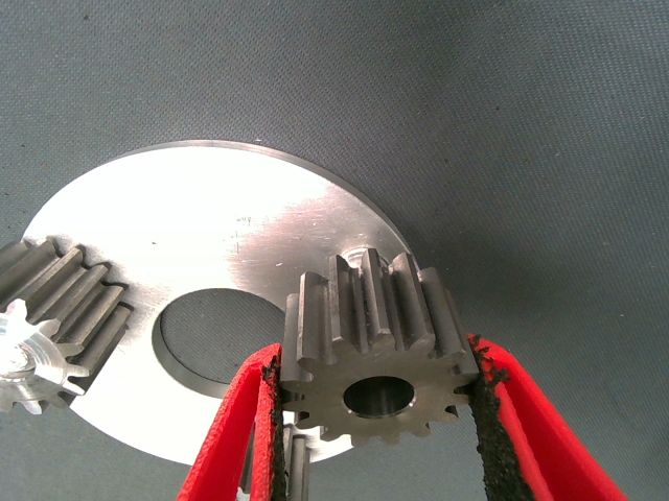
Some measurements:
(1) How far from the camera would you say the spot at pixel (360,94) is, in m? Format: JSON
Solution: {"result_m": 0.103}
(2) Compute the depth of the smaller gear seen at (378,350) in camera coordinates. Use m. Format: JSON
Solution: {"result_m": 0.076}
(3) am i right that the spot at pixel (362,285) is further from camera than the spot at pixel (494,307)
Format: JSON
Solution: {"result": false}
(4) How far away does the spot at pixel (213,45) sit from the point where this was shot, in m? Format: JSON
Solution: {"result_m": 0.097}
